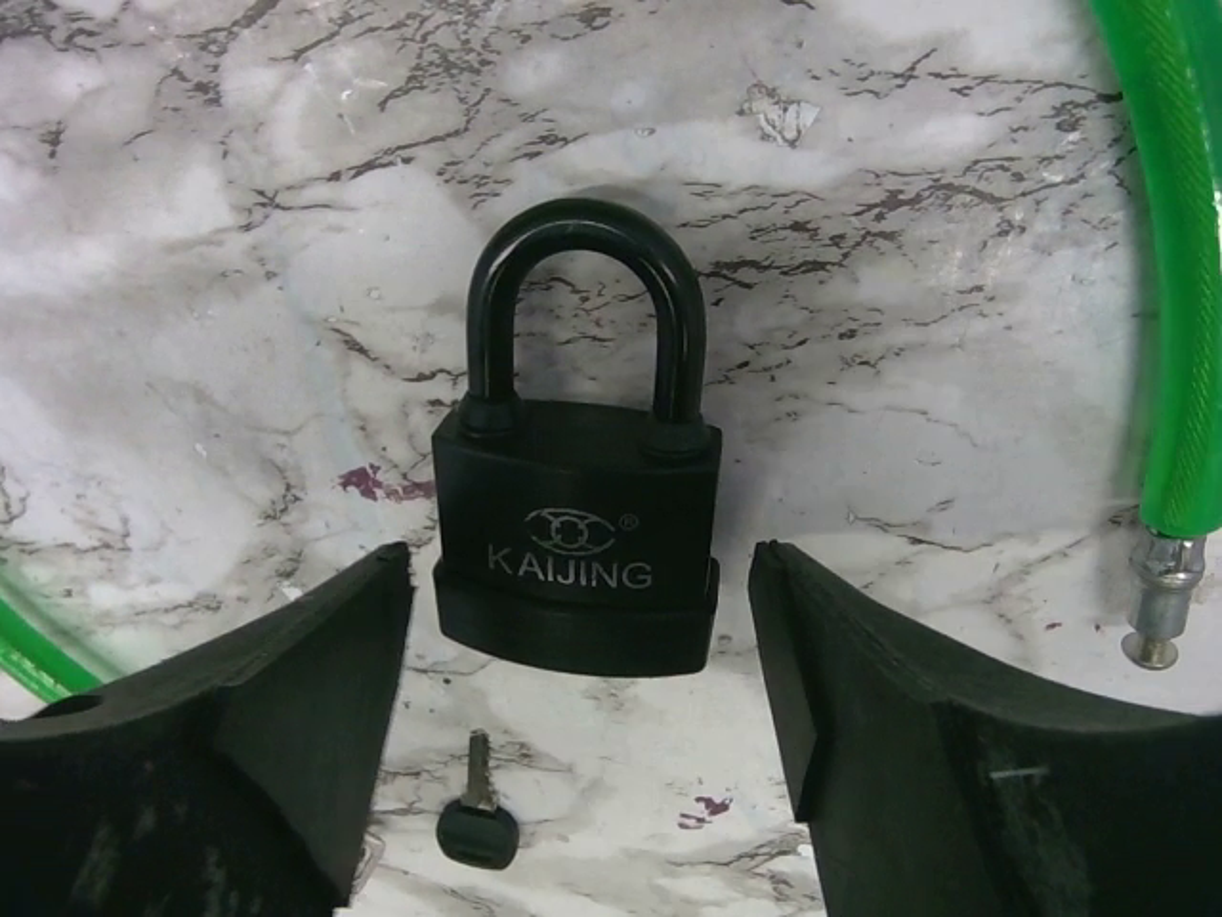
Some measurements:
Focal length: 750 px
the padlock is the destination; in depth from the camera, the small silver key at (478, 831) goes closer
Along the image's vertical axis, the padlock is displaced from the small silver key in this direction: up.
